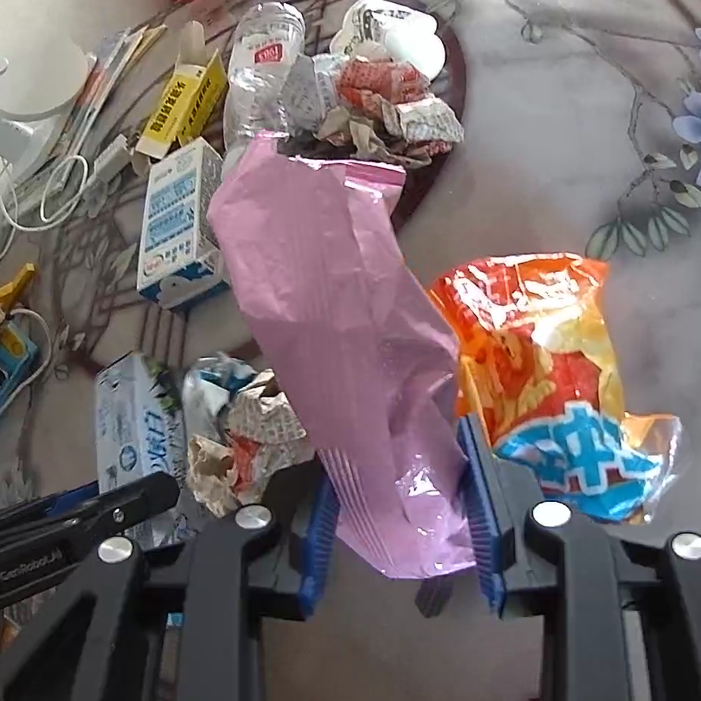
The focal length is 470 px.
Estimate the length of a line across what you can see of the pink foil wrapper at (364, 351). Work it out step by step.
True span ≈ 3.6 cm
Endpoints: (278, 379), (448, 325)
Apparent span = sqrt((448 - 278)^2 + (379 - 325)^2) = 178 px
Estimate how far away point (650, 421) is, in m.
0.133
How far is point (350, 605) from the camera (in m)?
0.183
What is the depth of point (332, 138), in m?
0.267
